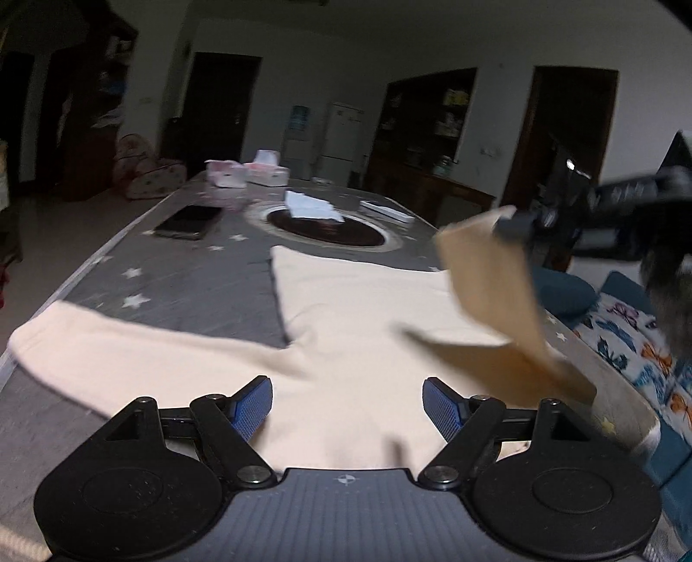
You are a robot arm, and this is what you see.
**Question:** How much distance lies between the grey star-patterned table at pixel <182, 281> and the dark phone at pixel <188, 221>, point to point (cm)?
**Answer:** Around 19.2 cm

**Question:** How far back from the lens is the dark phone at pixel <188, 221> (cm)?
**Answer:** Around 44.4 cm

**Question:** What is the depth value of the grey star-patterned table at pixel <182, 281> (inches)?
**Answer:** Around 11.9 in

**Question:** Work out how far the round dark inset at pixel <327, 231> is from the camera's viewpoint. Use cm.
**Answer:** Around 58.1 cm

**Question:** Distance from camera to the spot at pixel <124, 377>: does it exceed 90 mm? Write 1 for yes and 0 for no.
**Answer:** 1

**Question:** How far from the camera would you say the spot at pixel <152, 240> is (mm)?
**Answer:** Around 376 mm

